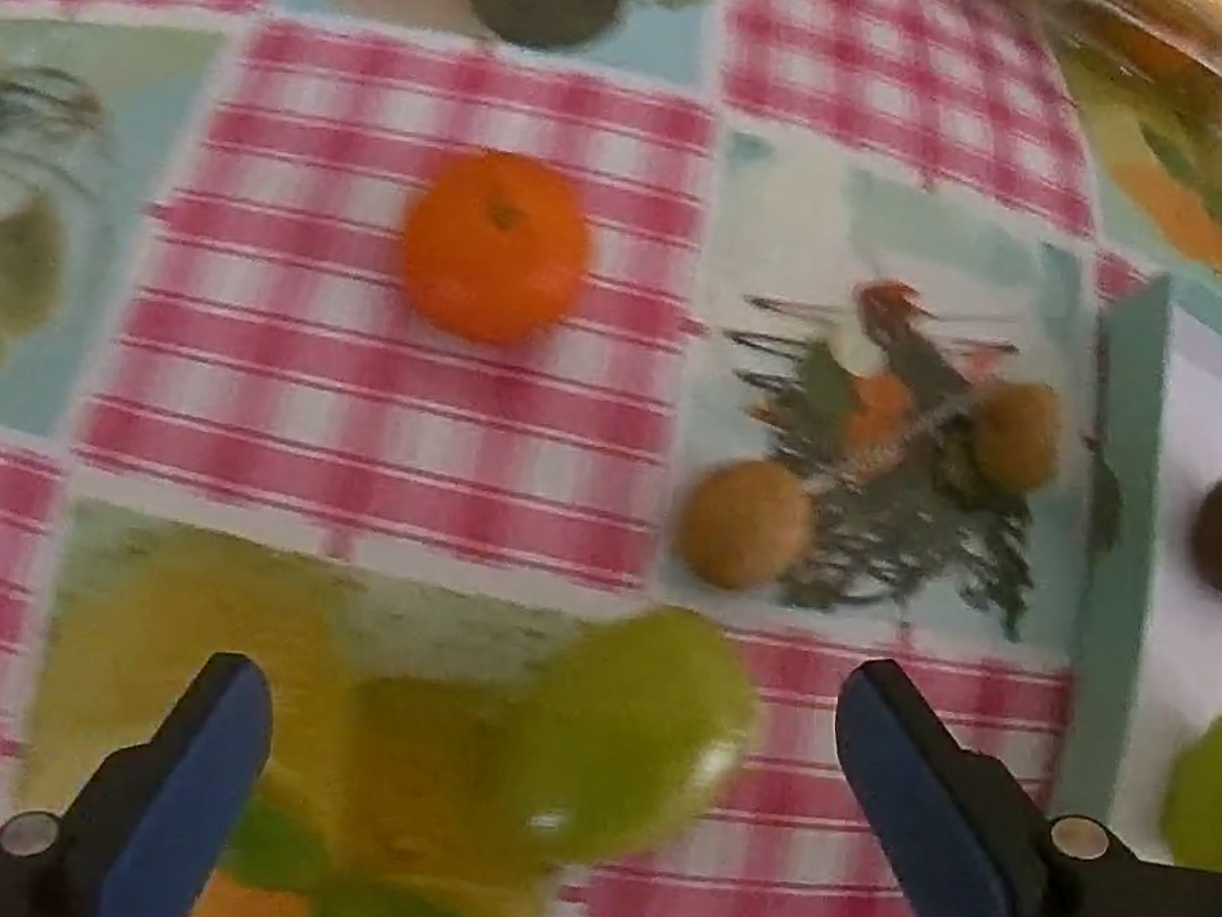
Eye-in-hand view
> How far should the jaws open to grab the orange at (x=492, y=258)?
3.6 cm
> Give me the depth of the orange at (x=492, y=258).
15.2 cm
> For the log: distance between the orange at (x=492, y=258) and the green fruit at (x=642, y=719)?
8.5 cm
